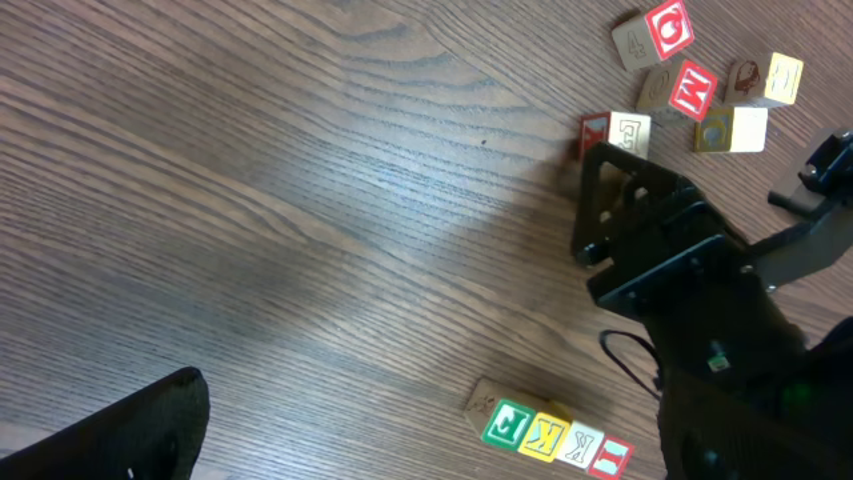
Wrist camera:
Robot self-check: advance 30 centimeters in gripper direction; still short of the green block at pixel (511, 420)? no
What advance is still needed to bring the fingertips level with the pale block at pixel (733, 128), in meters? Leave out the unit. 0.225
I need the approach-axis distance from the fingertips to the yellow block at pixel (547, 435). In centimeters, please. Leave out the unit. 12.6
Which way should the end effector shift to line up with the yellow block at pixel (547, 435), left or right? right
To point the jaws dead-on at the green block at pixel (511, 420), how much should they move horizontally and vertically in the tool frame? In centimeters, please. 5.2 right, then 14.8 down
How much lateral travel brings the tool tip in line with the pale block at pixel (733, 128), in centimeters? 20.8 right
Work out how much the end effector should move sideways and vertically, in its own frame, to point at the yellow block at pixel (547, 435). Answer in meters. 0.078 right, then 0.165 down
